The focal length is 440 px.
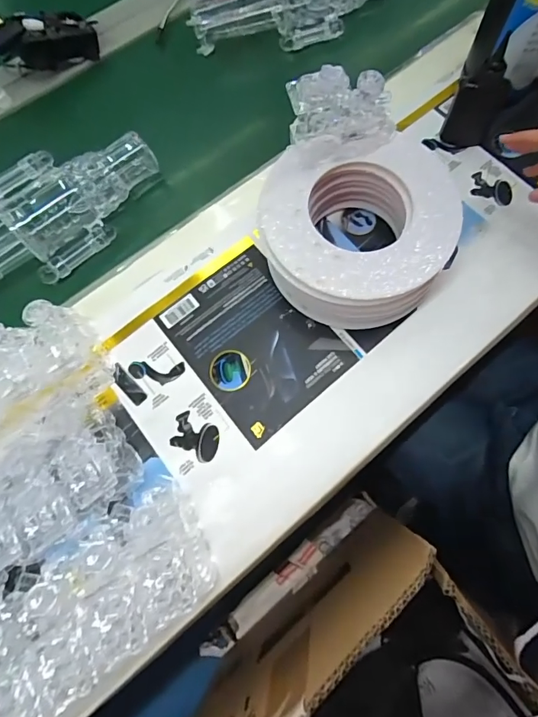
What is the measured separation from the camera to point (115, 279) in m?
0.51

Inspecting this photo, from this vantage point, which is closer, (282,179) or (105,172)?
(282,179)

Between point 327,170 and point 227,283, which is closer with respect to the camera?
point 327,170

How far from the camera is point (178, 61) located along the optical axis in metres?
0.59

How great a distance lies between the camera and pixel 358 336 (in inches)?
18.48

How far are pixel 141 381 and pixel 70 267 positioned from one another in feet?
0.54

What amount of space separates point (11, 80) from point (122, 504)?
61.0cm

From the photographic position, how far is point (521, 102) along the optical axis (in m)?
0.51

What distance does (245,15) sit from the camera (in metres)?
0.56

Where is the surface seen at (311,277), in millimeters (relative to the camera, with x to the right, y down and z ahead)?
(40, -75, 396)

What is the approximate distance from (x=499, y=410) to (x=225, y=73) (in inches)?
24.15

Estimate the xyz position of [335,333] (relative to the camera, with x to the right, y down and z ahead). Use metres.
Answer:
(0.073, -0.029, 0.472)

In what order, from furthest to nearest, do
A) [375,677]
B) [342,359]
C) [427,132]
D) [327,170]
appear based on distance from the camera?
[427,132] → [342,359] → [327,170] → [375,677]

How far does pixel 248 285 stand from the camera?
0.49 metres

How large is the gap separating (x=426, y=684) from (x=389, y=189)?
44.0 centimetres

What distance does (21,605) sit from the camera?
1.348 ft

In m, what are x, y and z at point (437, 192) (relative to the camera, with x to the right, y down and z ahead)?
(0.205, -0.203, 0.500)

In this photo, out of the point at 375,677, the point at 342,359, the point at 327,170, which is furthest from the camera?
the point at 342,359

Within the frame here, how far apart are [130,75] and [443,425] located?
652 millimetres

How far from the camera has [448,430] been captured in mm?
580

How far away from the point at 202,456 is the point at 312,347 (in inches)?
6.18

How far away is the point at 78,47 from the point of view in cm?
57.2

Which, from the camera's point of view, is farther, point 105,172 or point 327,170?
point 105,172
